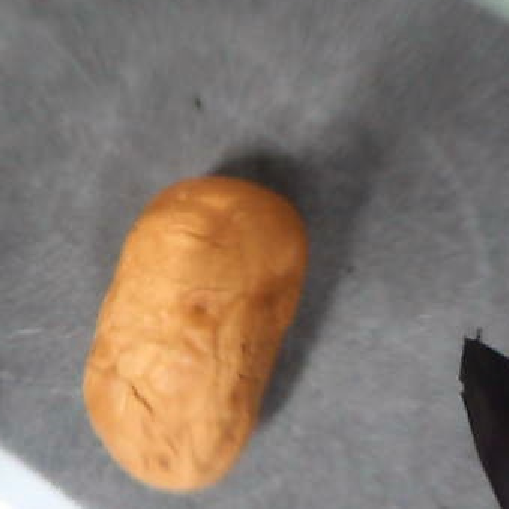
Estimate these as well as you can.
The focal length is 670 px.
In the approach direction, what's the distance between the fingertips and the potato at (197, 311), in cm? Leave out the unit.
4.7
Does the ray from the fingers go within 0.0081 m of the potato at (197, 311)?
No.
